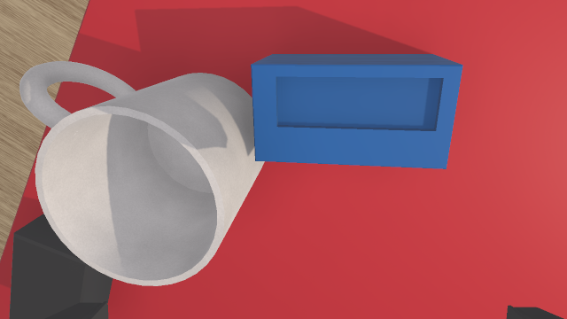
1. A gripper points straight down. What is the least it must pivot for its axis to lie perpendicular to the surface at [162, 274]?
90°.
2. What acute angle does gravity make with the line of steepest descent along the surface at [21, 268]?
90°.
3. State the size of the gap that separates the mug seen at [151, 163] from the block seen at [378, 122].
0.004 m.
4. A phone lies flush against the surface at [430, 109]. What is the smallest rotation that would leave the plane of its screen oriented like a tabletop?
0°.
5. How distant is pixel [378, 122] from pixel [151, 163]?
0.146 m.
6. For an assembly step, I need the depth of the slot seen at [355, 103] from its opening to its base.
0.003 m.
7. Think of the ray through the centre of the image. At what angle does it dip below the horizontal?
67°.
